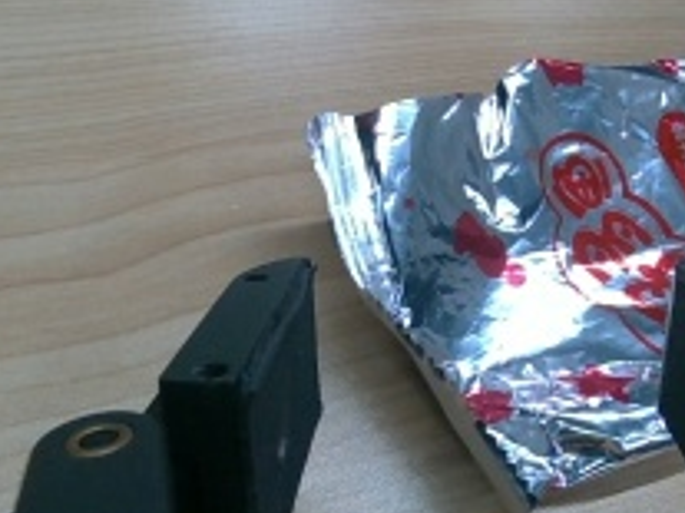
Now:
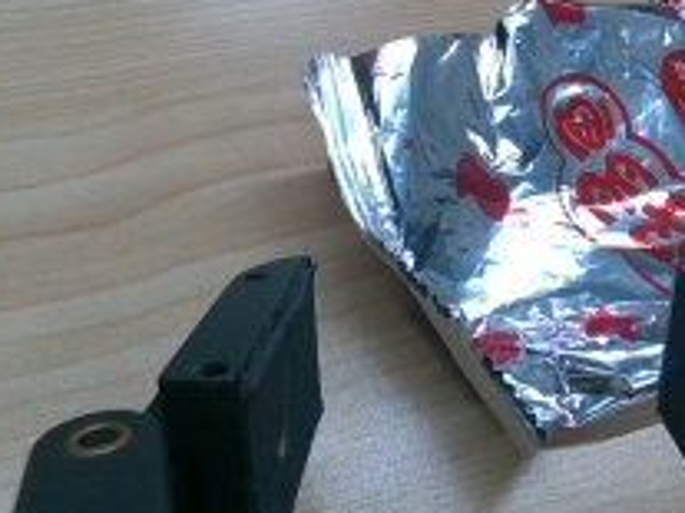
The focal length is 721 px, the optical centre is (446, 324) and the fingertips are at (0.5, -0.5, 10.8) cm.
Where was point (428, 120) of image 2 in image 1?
[428, 179]
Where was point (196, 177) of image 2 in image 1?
[199, 226]
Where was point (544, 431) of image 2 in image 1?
[535, 494]
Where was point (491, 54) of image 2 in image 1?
[491, 113]
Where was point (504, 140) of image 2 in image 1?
[503, 198]
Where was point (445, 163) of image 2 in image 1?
[443, 221]
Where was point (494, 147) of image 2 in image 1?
[492, 205]
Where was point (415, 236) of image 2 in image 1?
[412, 293]
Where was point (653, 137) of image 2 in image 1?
[649, 196]
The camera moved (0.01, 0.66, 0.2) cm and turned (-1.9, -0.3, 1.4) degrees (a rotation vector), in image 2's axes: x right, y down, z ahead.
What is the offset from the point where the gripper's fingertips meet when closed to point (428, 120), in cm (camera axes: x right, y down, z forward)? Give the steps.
In image 1: (428, 179)
Lens distortion: small
With the camera's turn undone = (428, 179) rotated by (1.9, 0.3, -1.4) degrees = (428, 154)
Disparity in y = 154 - 120 = 34 px
Pixels from centre = 154 - 324 = -170 px
Depth = (focal length * move down - pixels from centre * move ahead) / disparity = (721 * 0.66 - (-170) * 0.2) / 34 = (475.86 - (-34)) / 34 = 509.86 / 34 = 15.0 cm
Right of the camera = (x - centre x) * depth / focal length = (428 - 446) * 15.0 / 721 = -0.4 cm
Down from the camera = (y - centre y) * depth / focal length = (120 - 324) * 15.0 / 721 = -4.2 cm
From the fingertips = (right, down, depth) - fingertips = (-0.4, -4.2, 15.0) - (0.5, -0.5, 10.8) = (-0.9, -3.7, 4.2) cm
If I closed now, would that point be between the fingertips? no
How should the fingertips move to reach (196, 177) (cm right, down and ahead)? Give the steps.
In image 1: (199, 226)
Lens distortion: small
With the camera's turn undone = (199, 226) rotated by (1.9, 0.3, -1.4) degrees = (199, 208)
Disparity in y = 208 - 177 = 31 px
Pixels from centre = 208 - 324 = -116 px
Depth = (focal length * move down - pixels from centre * move ahead) / disparity = (721 * 0.66 - (-116) * 0.2) / 31 = (475.86 - (-23.2)) / 31 = 499.06 / 31 = 16.1 cm
Right of the camera = (x - centre x) * depth / focal length = (196 - 446) * 16.1 / 721 = -5.6 cm
Down from the camera = (y - centre y) * depth / focal length = (177 - 324) * 16.1 / 721 = -3.3 cm
From the fingertips = (right, down, depth) - fingertips = (-5.6, -3.3, 16.1) - (0.5, -0.5, 10.8) = (-6.1, -2.8, 5.3) cm
If I closed now, would that point be between the fingertips? no
